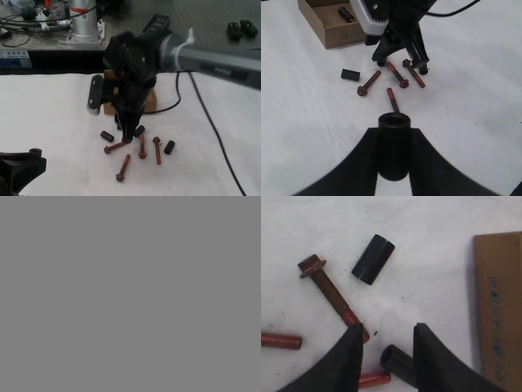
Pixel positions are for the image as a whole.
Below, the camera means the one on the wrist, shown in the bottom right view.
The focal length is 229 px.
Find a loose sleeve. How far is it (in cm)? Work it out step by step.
Pixel: (398, 361)
Edge pixels: (396, 375), (408, 355)
Span in pixels = sqrt((408 - 396)^2 + (375 - 355)^2) = 23 px
Physical span: about 1.7 cm
Distance from the camera = focal length * physical span / span in pixels = 229 * 1.7 / 23 = 16.9 cm
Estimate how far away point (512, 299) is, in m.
0.16
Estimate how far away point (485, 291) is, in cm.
18.1
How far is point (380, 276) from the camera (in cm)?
17.1
